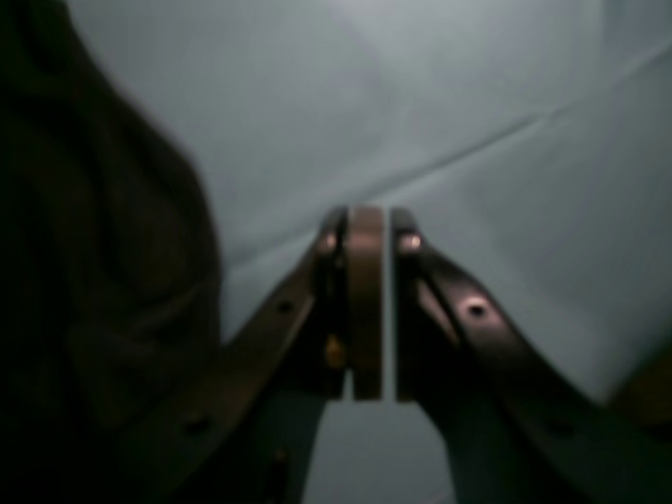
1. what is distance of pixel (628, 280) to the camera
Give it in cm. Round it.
28 centimeters
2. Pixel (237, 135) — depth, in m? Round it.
0.32 meters
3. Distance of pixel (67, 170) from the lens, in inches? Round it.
12 inches
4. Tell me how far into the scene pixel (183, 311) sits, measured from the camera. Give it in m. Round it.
0.25 meters
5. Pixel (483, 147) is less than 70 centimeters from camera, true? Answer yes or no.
yes
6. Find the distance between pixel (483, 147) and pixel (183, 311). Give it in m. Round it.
0.23 meters
